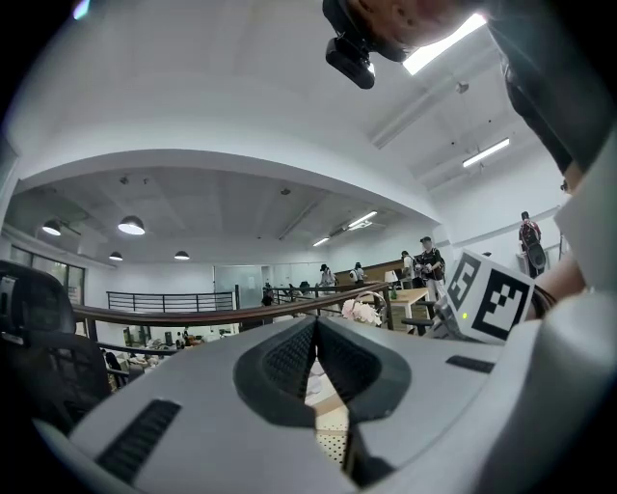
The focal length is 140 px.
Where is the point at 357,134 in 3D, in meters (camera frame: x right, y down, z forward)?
(0.796, -1.956, 2.131)

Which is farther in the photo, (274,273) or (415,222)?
(274,273)

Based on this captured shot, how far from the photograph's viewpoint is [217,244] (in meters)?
5.186

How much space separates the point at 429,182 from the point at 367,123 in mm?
2755

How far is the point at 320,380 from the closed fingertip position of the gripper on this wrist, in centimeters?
31.1

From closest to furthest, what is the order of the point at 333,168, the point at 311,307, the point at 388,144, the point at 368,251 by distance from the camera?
the point at 311,307 → the point at 333,168 → the point at 388,144 → the point at 368,251

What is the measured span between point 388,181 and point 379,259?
11.583ft

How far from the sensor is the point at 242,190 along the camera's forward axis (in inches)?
130.36

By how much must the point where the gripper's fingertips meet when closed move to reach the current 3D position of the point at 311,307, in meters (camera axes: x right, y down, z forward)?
(-0.006, 0.396, 0.911)

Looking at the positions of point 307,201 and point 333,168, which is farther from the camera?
point 307,201

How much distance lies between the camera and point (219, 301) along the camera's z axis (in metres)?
5.240

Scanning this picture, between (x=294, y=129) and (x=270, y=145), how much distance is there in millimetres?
503

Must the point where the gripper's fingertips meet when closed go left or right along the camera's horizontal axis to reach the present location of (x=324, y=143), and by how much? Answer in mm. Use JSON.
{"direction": "right", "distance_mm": 151}

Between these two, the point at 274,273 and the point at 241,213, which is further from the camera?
the point at 274,273

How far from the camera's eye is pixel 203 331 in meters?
4.706

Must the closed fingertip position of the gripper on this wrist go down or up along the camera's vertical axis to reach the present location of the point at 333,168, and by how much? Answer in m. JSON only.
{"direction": "up", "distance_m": 0.921}

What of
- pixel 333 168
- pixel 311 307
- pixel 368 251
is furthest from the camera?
pixel 368 251

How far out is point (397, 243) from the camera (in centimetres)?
468.6

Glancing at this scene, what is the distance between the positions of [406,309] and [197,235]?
6.626 metres

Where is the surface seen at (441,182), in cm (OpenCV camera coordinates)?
(388.9, -190.5, 332.6)

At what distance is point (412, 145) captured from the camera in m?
2.376

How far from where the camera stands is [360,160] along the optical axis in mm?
1902

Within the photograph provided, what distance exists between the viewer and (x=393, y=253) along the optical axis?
474.4 centimetres

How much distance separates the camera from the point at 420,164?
9.459 ft

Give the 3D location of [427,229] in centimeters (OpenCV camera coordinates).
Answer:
(374.1, -54.7, 397.7)

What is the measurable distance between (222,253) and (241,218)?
1794 mm

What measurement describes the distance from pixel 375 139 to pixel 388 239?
140.98 inches
